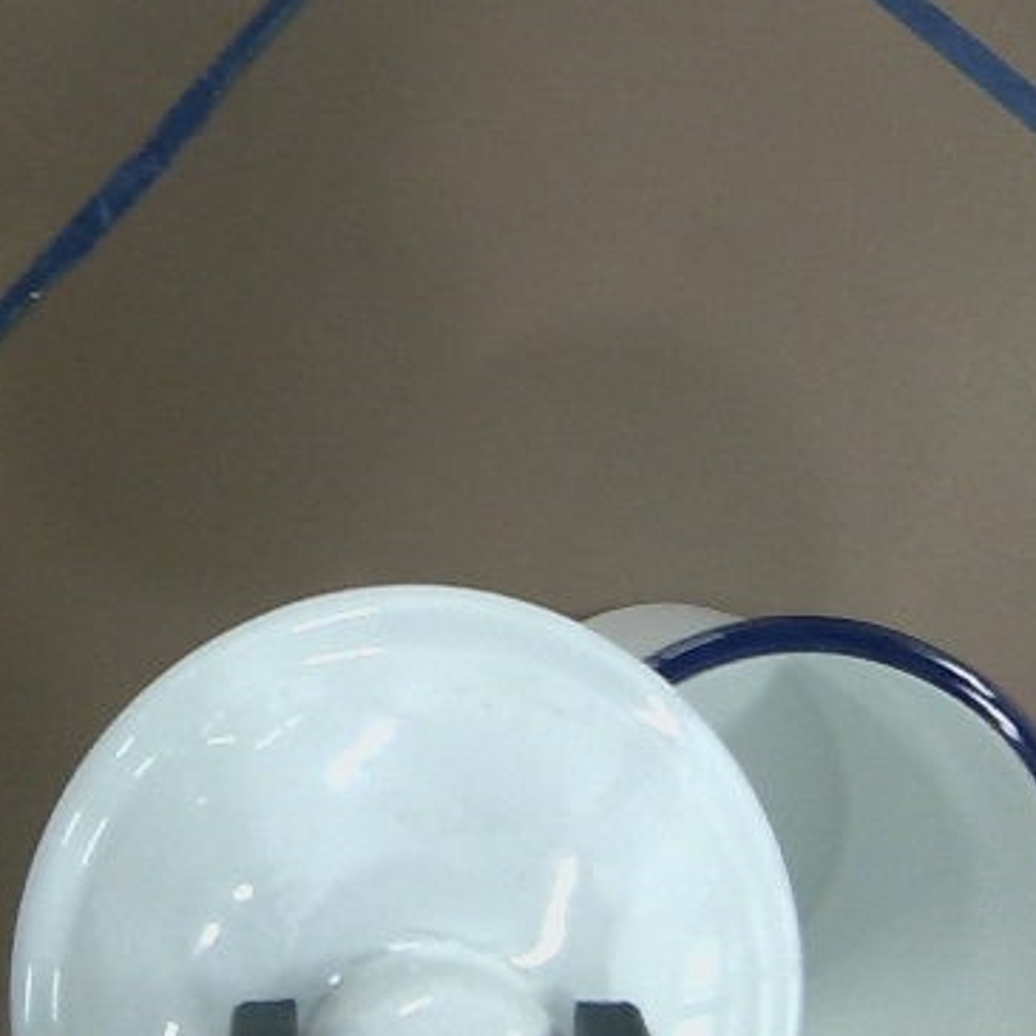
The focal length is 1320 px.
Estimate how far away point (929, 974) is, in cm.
25.8
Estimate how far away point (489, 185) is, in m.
0.337
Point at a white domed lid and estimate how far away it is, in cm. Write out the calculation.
Position in the image: (395, 810)
Endpoints: (55, 816), (762, 816)
Apparent size = 762 − 55 = 707 px
Actual size ≈ 9.6 cm
Depth = focal length × actual size / apparent size = 1320 × 9.6 / 707 = 17.9 cm
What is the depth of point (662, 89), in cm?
34.0
